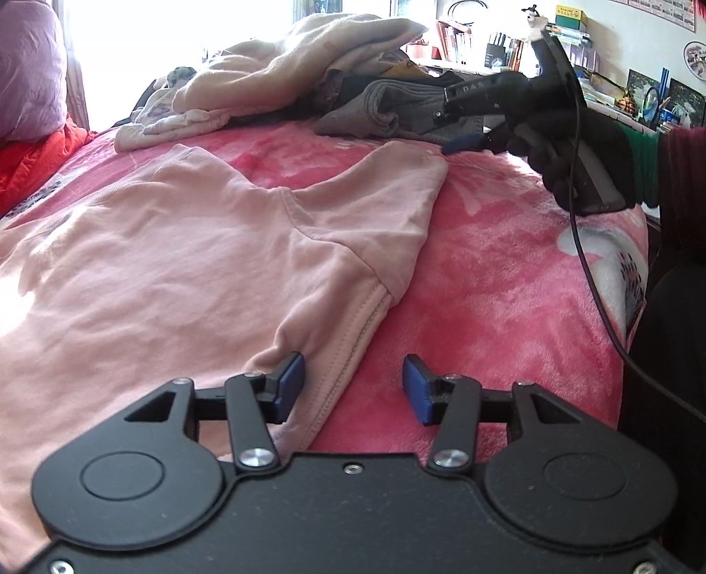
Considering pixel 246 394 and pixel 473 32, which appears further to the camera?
pixel 473 32

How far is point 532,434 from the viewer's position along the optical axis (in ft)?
0.206

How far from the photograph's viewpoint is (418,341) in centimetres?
16.6

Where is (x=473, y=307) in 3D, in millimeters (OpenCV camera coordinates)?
(70, 13, 186)

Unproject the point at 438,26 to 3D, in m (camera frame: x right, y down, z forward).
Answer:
(0.454, -1.405, 1.337)

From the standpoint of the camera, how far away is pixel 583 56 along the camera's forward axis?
2.981 feet

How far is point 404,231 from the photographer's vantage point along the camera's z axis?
0.214 meters

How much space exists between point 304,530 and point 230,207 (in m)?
0.249

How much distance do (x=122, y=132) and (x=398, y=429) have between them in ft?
1.986

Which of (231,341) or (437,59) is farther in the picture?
(437,59)

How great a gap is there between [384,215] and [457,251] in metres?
0.059

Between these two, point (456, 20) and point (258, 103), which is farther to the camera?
point (456, 20)

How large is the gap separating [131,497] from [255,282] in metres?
0.155

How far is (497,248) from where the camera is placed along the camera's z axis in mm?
231

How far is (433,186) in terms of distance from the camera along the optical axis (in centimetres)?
27.8

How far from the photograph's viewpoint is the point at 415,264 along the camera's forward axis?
204 mm

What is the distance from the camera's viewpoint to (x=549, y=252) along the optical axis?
228 mm

